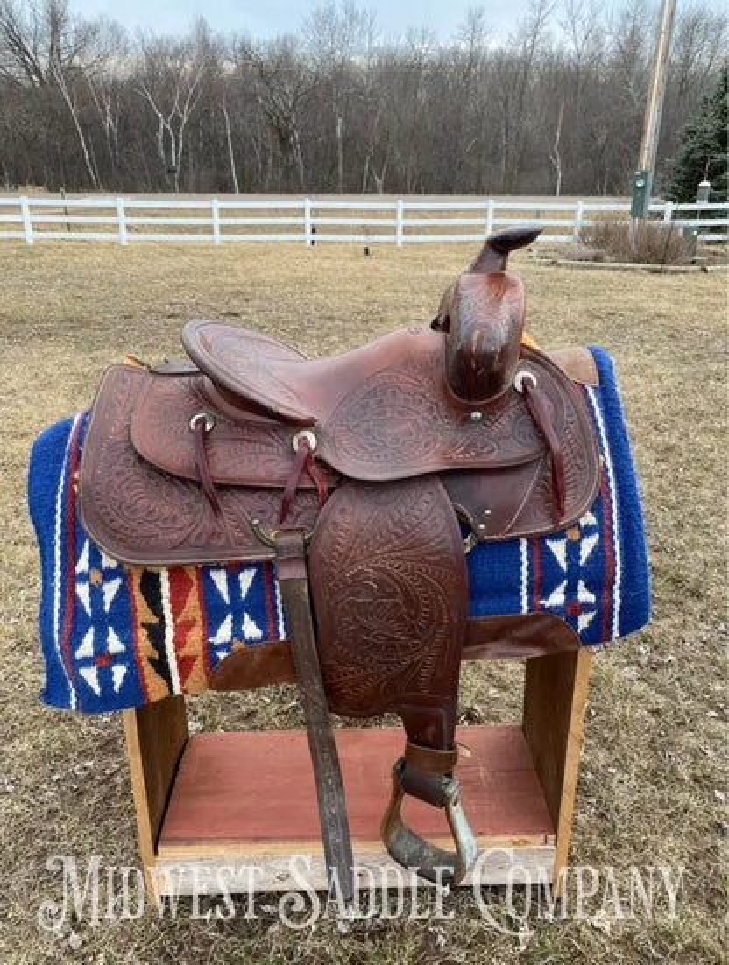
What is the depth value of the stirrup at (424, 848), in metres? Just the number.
1.262
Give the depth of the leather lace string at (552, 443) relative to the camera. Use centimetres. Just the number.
114.4
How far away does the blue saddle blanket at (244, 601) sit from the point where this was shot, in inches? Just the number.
45.8
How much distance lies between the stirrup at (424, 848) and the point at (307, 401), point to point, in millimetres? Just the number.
615
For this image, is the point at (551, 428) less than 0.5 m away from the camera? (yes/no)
No
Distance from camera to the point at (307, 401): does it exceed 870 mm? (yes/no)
Yes
